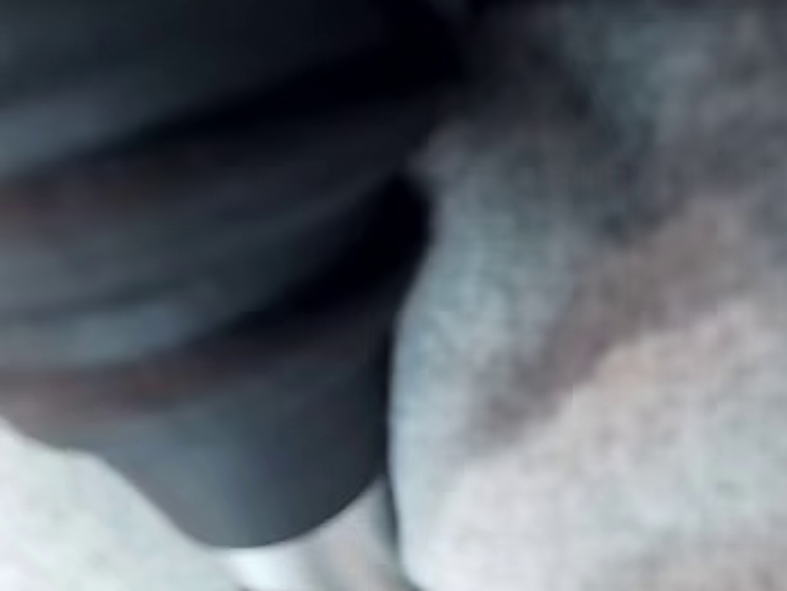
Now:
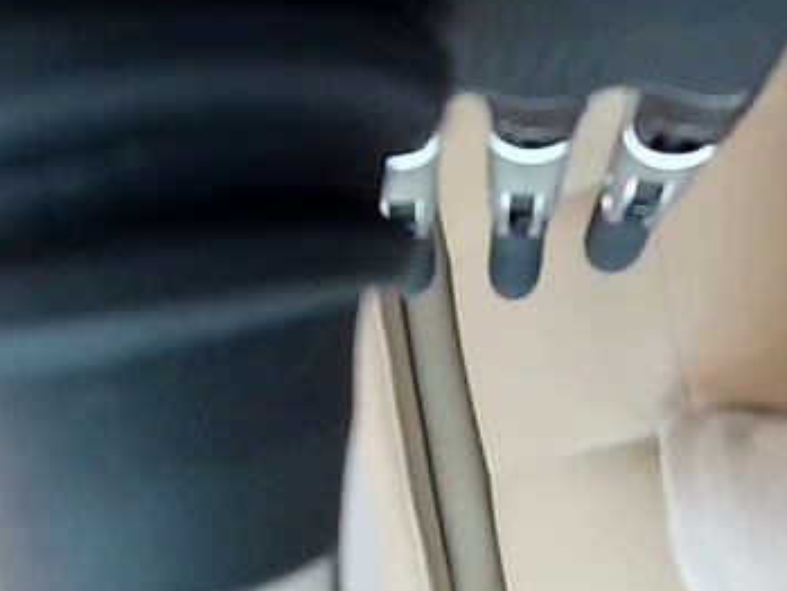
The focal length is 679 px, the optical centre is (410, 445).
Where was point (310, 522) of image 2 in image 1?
on the gripper
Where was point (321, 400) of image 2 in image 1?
on the gripper
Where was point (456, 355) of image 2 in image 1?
hidden
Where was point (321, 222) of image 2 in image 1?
on the gripper
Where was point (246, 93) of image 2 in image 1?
on the gripper
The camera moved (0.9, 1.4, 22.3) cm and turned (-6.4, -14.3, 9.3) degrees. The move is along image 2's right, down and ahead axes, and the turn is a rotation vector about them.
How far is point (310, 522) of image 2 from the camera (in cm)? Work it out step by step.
Match in image 1: it moves with the camera, so can't triangulate
Depth ≈ 7.9 cm
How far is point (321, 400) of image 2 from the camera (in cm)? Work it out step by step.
Match in image 1: it moves with the camera, so can't triangulate
Depth ≈ 7.6 cm
